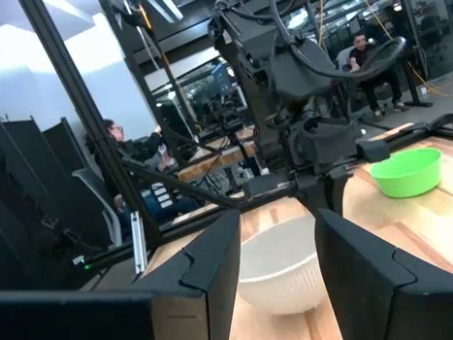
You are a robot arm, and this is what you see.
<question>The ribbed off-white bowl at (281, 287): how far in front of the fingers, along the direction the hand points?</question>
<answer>13.7 cm.</answer>
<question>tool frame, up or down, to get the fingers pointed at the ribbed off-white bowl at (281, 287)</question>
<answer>Down.</answer>
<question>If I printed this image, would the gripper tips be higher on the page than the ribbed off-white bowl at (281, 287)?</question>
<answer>Yes.</answer>
